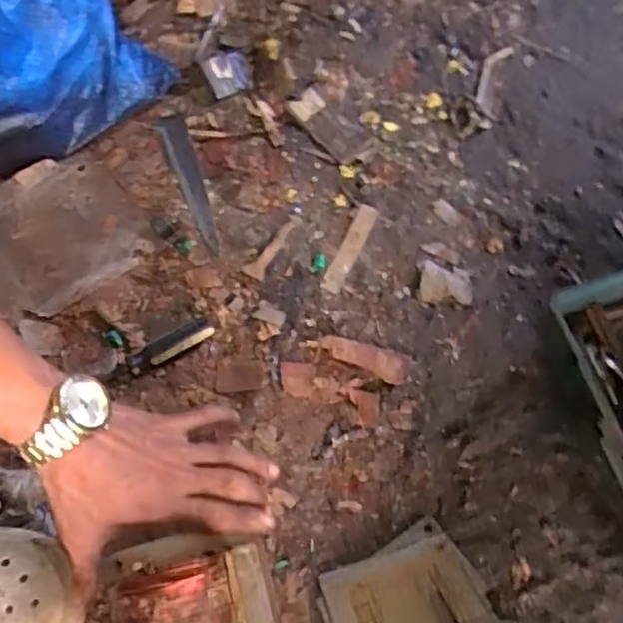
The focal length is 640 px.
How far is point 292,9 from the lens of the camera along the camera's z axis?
0.802 m

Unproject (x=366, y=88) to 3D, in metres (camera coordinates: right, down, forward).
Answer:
(0.065, -0.262, 0.753)

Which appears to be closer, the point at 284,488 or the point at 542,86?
the point at 284,488

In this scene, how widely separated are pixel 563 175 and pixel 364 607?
48.8 centimetres

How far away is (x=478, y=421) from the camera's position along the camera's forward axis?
59.0 centimetres

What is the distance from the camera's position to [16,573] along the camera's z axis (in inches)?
19.60

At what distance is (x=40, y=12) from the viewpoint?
609 mm

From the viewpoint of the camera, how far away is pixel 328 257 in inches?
25.92

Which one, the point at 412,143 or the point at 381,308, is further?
the point at 412,143

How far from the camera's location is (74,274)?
2.110 feet

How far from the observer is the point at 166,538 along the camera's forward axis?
498 mm

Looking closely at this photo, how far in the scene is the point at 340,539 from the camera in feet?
1.816

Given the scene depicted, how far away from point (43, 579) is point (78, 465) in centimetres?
12.6

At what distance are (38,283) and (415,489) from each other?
0.414 meters

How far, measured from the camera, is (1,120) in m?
0.623

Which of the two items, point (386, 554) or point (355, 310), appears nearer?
point (386, 554)

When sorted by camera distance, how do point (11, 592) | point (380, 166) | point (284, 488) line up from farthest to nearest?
point (380, 166) → point (284, 488) → point (11, 592)

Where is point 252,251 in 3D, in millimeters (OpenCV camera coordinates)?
(-61, -62, 658)

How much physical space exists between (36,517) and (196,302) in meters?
0.238

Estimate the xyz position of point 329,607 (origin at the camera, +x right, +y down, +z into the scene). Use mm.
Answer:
(15, 238, 516)

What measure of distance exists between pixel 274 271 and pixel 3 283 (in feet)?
0.873

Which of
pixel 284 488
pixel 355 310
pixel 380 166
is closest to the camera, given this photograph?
pixel 284 488

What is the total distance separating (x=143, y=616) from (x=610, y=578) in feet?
1.241
